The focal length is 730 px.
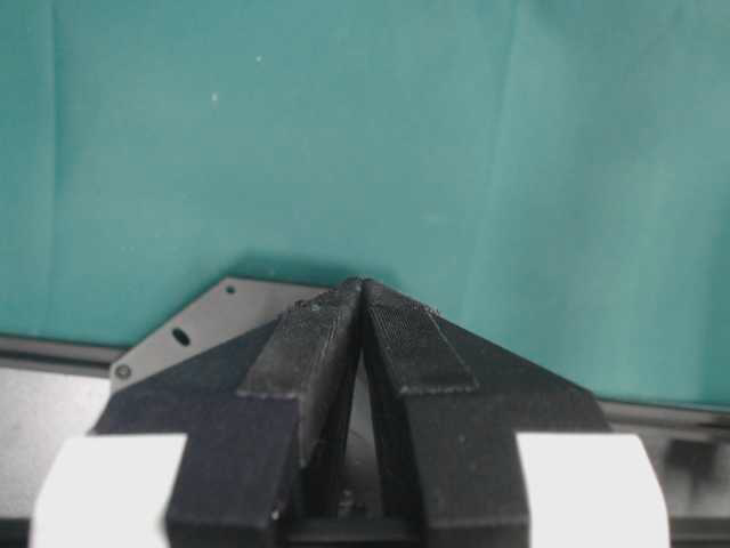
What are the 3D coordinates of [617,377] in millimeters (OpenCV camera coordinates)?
(164, 67, 448)

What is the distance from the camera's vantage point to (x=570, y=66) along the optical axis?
40.2 centimetres

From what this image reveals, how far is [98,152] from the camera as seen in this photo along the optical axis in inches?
15.63

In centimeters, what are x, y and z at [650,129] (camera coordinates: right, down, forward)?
(17.1, -8.0, 41.3)

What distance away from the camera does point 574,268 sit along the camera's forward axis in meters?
0.430

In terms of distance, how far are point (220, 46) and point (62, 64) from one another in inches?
3.34

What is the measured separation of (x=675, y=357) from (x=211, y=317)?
0.283 m

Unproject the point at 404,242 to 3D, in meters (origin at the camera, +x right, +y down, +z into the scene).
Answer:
(0.030, -0.015, 0.420)

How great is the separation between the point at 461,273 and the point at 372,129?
0.323 feet

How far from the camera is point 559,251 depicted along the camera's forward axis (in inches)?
16.81

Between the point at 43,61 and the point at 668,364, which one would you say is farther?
the point at 668,364

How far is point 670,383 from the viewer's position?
1.478ft

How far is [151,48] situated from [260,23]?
0.196 feet

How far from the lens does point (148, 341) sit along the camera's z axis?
412 millimetres

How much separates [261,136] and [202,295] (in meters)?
0.095

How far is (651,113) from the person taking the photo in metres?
0.411

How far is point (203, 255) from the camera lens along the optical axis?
414mm

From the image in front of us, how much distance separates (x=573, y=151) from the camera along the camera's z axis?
1.357 ft

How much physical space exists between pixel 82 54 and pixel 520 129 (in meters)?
0.242
